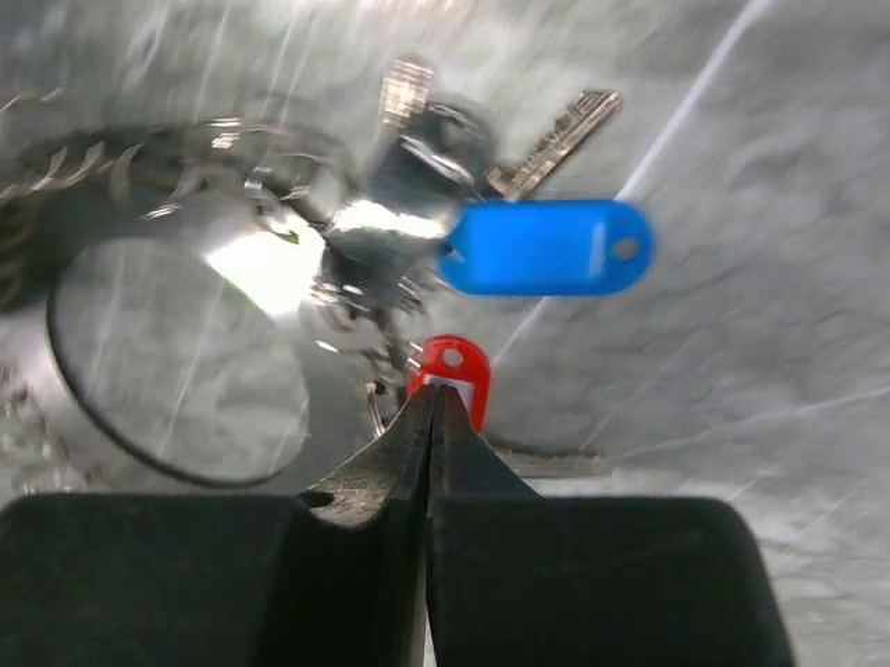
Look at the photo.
If rows were numbered upward starting from the bottom edge, which of the metal key blade at 563,129 or the blue tag at 545,246 would be in a lower-numbered row? Answer: The blue tag.
If the photo were flipped upside down, which of the red tag at 452,368 or the blue tag at 545,246 would end up nearer the bottom edge? Answer: The blue tag.
